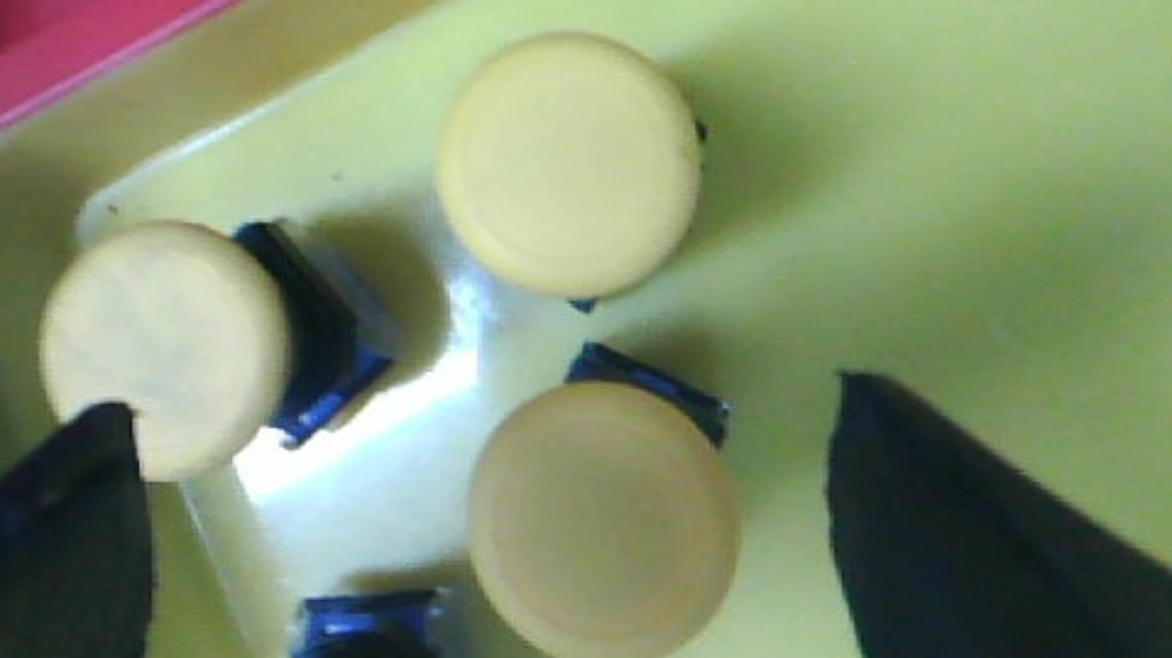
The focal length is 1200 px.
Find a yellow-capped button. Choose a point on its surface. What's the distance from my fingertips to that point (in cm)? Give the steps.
Where the fingertips would meet: pixel (507, 483), depth ≈ 11.7 cm
Yellow-capped button: pixel (568, 170), depth ≈ 17.2 cm
Forward = object depth − fingertip depth = 17.2 − 11.7 = 5.5 cm
Right of the fingertips ≈ 1.0 cm
Down from the fingertips ≈ -2.9 cm
Total distance = √(forward² + right² + down²) = √(5.5² + 1.0² + (-2.9)²) = 6.3 cm
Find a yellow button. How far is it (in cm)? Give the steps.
Position in the image: (600, 500)
Edges: (471, 523), (740, 523)
Apparent span = 740 − 471 = 269 px
True span ≈ 3.7 cm
Depth = focal length × true span / apparent span = 1200 × 3.7 / 269 = 16.5 cm
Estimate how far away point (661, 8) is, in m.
0.250
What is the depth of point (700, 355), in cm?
24.3
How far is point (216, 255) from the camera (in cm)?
17.9
